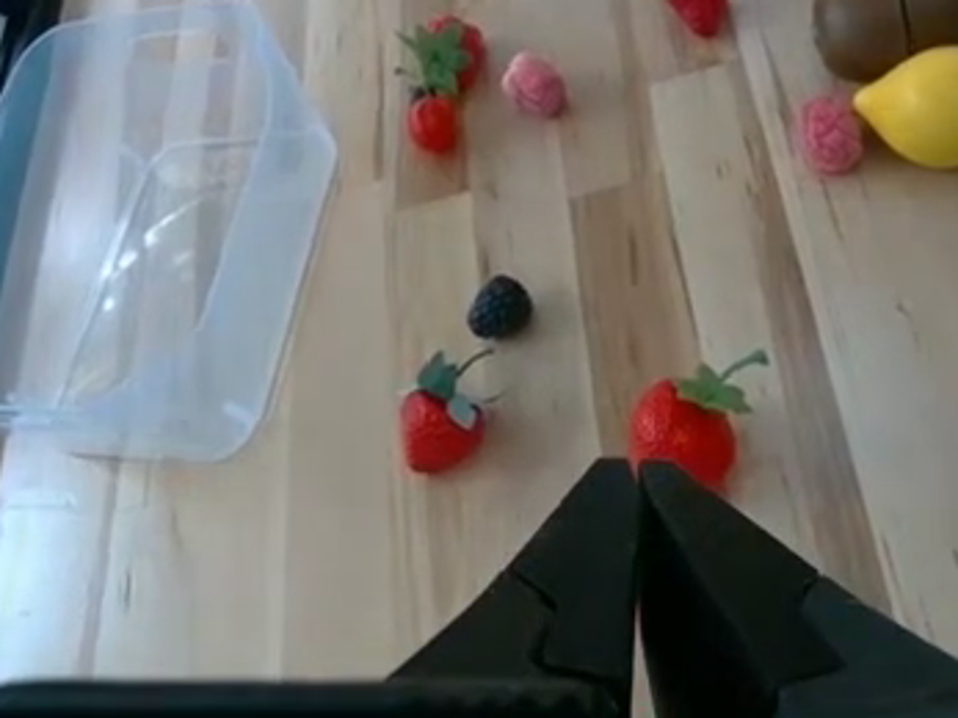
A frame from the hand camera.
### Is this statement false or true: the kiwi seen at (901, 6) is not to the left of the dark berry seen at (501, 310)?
True.

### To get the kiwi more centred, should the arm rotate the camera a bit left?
No.

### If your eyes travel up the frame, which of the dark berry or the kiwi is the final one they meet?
The kiwi.

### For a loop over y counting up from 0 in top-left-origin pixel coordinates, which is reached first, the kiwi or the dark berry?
The kiwi.

